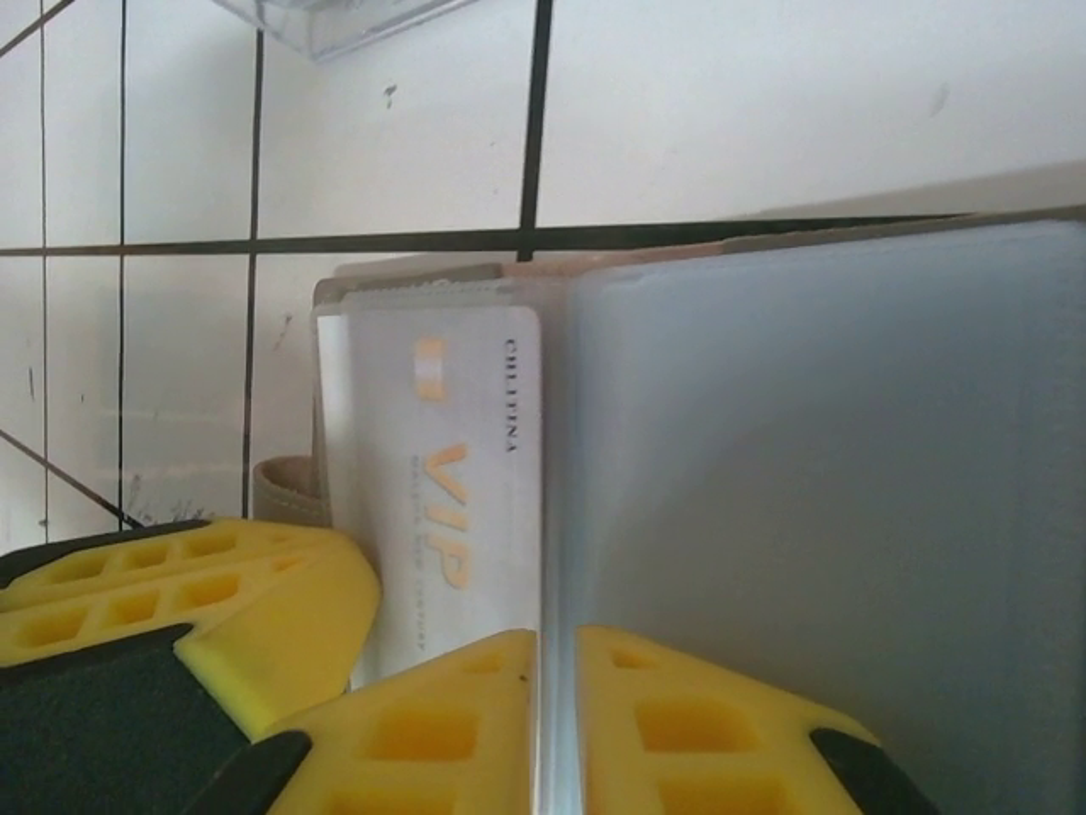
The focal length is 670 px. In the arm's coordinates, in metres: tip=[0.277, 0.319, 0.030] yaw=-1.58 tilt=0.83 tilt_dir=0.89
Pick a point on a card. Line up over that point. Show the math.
Card: at (450, 459)
Spot straight below the gripper: (630, 630)
Error right in the image ~ -0.028 m
Error up in the image ~ 0.028 m
Image right, in the arm's axes = (cos(yaw), sin(yaw)) = (cos(-1.58), sin(-1.58)) = (-0.009, -1.000)
Image up, in the arm's axes = (-sin(yaw), cos(yaw)) = (1.000, -0.009)
Move = error right * image right + error up * image up = -0.028 * (-0.009, -1.000) + 0.028 * (1.000, -0.009) = (0.028, 0.028) m
Goal = tip + move = (0.277, 0.319) + (0.028, 0.028) = (0.305, 0.347) m
Length of the move = sqrt(0.028**2 + 0.028**2) = 0.040 m
Already lined up (within 0.02 m)? 0.040 >= 0.02, so no
